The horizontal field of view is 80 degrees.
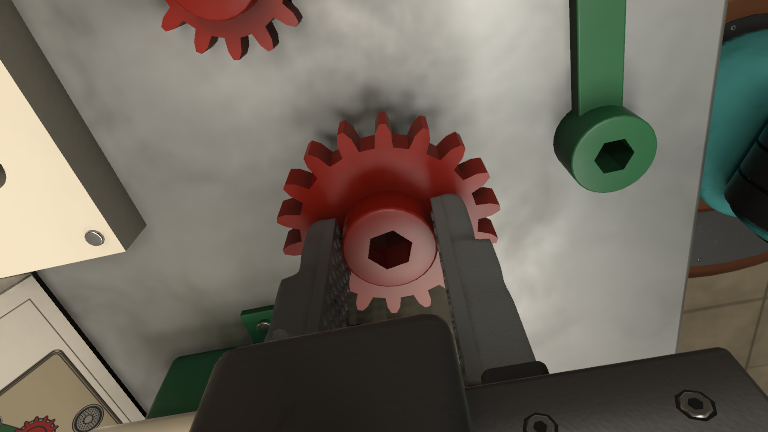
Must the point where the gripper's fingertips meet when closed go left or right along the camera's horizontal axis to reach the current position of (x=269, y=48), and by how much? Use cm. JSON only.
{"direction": "left", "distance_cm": 4.4}

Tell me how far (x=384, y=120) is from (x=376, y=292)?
0.067m

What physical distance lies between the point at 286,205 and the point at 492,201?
0.072 meters

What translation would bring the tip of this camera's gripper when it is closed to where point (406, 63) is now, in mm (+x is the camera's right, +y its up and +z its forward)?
(7, 67, 25)

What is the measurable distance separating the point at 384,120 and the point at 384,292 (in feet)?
0.221

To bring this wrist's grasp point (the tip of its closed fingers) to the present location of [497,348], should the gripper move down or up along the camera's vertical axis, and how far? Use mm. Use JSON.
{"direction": "down", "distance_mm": 22}

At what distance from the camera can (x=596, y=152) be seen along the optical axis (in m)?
0.182

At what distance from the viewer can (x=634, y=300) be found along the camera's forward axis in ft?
0.828

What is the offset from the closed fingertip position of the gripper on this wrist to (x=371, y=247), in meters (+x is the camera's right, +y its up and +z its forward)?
(-0.006, -0.006, -0.001)

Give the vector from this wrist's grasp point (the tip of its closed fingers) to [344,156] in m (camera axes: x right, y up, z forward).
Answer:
(-0.014, 0.024, -0.014)

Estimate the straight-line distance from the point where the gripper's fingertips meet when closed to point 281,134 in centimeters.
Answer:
7.4

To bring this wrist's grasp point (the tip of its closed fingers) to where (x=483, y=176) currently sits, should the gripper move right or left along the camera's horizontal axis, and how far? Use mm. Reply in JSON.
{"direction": "right", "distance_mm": 31}

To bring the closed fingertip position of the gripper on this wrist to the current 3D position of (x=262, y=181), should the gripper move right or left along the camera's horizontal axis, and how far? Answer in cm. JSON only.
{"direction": "left", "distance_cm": 5.8}

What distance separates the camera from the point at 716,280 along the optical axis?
49.49 inches

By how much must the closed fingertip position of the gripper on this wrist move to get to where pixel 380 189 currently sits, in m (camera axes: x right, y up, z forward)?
(-0.003, 0.014, -0.008)

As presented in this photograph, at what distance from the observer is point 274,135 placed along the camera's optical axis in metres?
0.199

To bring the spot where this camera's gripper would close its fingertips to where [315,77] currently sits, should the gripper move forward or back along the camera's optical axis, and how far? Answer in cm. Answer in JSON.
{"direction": "forward", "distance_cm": 2.7}

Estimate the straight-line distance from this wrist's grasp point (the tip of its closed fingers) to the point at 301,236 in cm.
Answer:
3.1

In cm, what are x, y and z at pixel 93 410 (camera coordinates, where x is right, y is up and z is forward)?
(-16.8, -11.3, 26.3)

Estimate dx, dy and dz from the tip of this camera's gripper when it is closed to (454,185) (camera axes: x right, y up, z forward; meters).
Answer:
(0.022, 0.015, -0.008)
